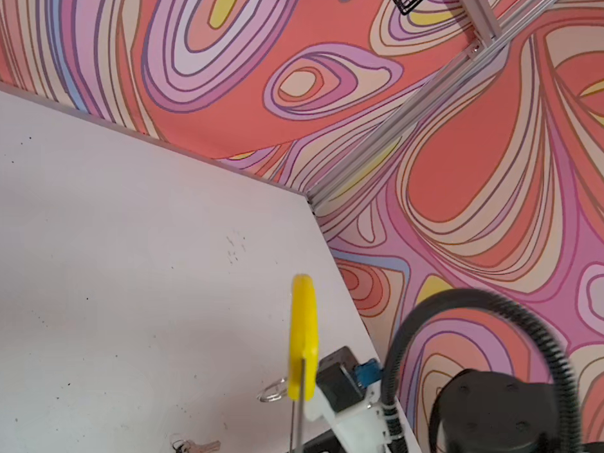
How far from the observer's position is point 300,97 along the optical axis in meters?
0.796

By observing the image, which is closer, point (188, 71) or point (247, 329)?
point (247, 329)

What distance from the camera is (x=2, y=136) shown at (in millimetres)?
471

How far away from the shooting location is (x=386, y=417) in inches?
11.71

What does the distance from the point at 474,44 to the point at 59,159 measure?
746 mm

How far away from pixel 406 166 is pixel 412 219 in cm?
10.6

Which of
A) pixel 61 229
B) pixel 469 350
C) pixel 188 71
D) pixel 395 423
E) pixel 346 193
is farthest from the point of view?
pixel 346 193

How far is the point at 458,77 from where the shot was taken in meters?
0.886

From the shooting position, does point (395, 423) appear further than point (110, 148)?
No

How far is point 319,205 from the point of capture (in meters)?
1.023

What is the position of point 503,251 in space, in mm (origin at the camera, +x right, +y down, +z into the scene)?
(357, 46, 793)

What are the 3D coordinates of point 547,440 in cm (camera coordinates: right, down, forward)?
(14.0, 11.6, 24.6)

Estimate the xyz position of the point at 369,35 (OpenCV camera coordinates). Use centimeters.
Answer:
(10.9, -29.1, 76.2)

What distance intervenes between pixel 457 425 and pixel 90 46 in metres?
0.578

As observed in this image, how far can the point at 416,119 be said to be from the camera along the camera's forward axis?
931mm

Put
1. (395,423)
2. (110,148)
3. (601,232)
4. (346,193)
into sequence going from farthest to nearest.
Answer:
(346,193), (601,232), (110,148), (395,423)

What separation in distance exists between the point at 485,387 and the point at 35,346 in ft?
1.204

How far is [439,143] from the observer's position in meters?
0.901

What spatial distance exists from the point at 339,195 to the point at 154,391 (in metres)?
0.674

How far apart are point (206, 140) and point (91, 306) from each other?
1.335 ft

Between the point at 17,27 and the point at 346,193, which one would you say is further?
the point at 346,193

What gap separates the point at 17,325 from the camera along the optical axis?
364 millimetres

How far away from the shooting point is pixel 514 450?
23.9 centimetres
